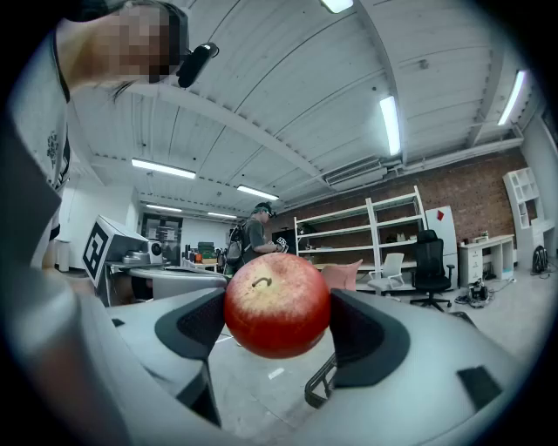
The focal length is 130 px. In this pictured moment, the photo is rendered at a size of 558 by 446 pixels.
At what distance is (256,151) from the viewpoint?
210.9 cm

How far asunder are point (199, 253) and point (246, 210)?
9.203ft

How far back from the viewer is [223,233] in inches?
216.02

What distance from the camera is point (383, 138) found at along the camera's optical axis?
5.649 feet

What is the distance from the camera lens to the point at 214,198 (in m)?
3.829

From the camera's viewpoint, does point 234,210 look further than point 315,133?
Yes

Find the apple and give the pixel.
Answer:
[277, 304]

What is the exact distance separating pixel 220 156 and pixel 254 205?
8.617ft

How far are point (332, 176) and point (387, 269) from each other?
2.186m

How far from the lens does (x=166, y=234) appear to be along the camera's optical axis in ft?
13.561

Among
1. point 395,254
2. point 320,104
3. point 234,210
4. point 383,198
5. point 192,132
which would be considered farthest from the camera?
point 234,210

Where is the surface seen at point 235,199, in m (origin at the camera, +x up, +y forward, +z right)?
(0.692, 4.036, -1.433)

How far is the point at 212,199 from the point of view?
393.3 centimetres

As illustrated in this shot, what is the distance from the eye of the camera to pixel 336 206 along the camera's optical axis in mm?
3394

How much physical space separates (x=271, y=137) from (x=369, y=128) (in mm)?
1570

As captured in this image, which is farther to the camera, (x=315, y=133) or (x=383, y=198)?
(x=383, y=198)

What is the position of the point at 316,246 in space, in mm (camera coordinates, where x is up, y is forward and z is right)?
(-732, 3629, 1016)

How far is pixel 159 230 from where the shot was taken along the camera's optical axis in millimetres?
3995
